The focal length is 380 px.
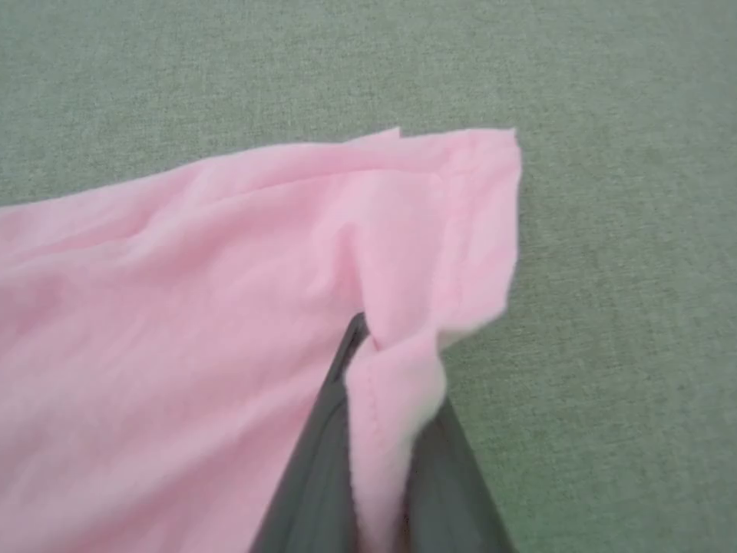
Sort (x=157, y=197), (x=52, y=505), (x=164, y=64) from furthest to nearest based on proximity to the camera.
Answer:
1. (x=164, y=64)
2. (x=157, y=197)
3. (x=52, y=505)

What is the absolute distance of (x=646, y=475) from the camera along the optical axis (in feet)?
0.36

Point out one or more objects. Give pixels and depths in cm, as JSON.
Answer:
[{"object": "garment", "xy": [124, 322], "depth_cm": 11.6}]

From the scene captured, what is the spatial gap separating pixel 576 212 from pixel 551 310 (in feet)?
0.13

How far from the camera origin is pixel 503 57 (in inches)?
6.37

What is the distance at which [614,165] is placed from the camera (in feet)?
0.47

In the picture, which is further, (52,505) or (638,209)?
(638,209)

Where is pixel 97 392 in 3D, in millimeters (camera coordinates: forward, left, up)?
(110, 78, -33)

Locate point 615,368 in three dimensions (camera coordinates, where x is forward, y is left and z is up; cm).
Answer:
(11.9, -7.9, -3.0)

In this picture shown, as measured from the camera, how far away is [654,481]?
0.358ft

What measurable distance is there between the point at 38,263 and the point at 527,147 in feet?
0.56

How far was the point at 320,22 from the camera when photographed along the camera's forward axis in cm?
17.1

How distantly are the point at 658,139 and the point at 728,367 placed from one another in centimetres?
9.1

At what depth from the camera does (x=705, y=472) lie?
0.359 ft

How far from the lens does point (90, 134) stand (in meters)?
0.15

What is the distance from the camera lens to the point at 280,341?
112mm

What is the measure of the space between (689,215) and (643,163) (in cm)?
2.6

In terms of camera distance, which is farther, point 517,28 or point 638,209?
point 517,28
